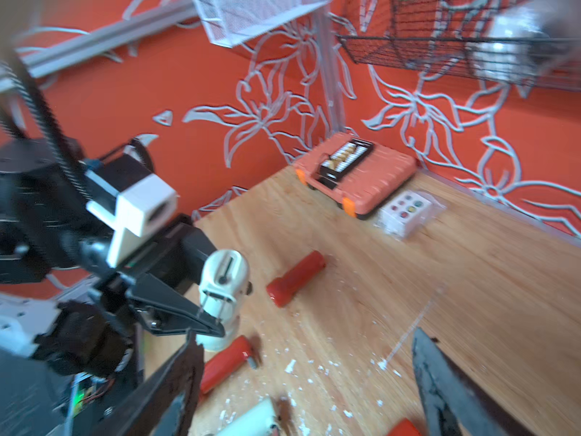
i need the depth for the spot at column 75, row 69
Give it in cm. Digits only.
51.5
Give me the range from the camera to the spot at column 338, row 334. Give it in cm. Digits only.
40.1
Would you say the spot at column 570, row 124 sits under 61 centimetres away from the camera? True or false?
true
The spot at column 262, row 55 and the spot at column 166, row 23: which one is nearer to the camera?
spot at column 166, row 23
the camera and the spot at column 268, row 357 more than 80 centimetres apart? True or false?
false
